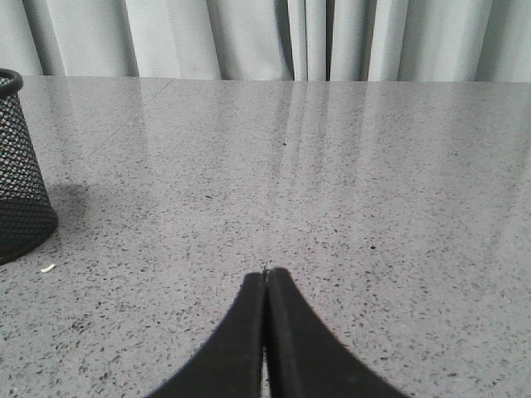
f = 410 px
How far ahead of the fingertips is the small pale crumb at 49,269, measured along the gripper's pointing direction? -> 10.8 centimeters.
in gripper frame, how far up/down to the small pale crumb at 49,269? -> Down by 5.4 centimeters.
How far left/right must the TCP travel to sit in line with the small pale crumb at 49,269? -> Left by 12.5 centimeters.
